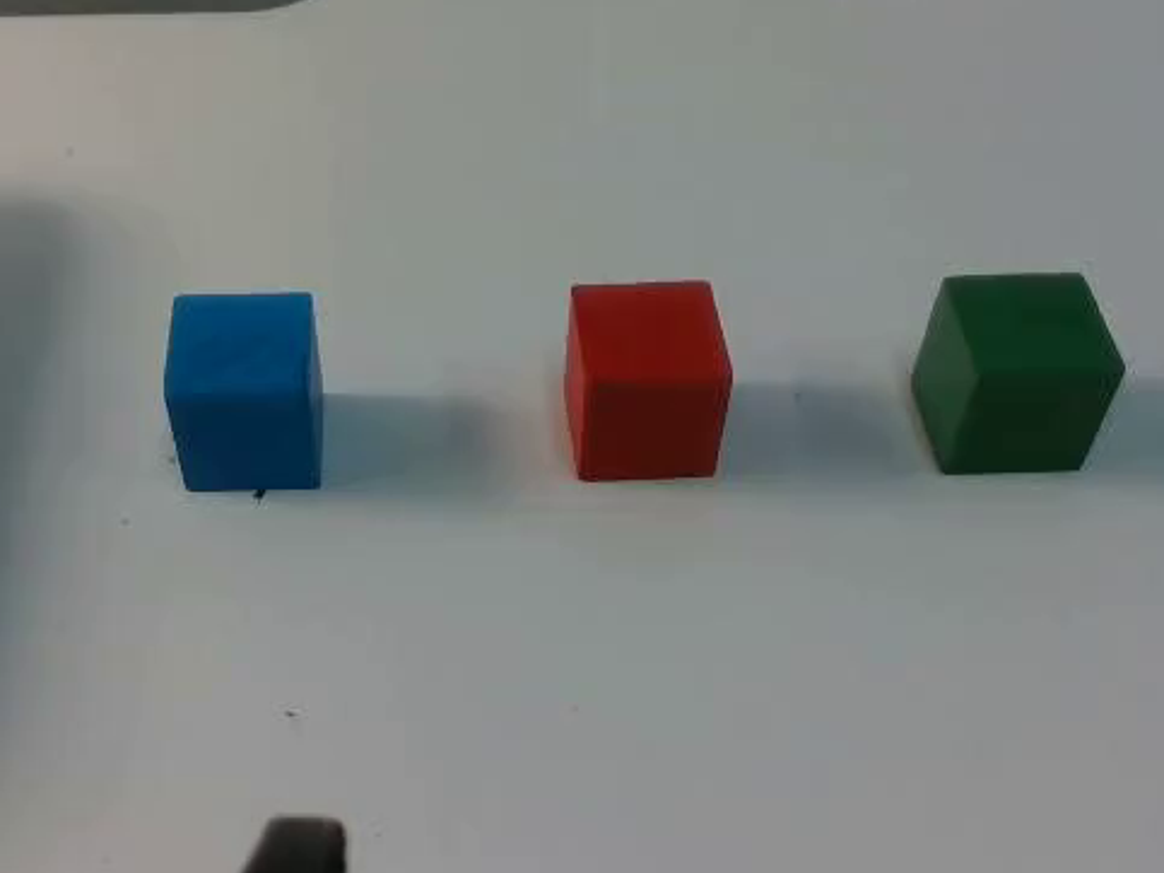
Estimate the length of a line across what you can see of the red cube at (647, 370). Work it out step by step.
Actual span ≈ 6.9 cm
Edge pixels: (643, 282), (652, 477)
Apparent span = √((652 − 643)² + (477 − 282)²) = 195 px
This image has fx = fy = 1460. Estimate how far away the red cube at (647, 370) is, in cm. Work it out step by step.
Depth = focal length × actual span / apparent span = 1460 × 6.9 / 195 = 51.7 cm
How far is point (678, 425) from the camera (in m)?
0.507
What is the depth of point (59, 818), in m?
0.445
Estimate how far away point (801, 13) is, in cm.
71.7
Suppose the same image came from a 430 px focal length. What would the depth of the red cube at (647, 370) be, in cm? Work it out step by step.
Depth = focal length × actual span / apparent span = 430 × 6.9 / 195 = 15.2 cm
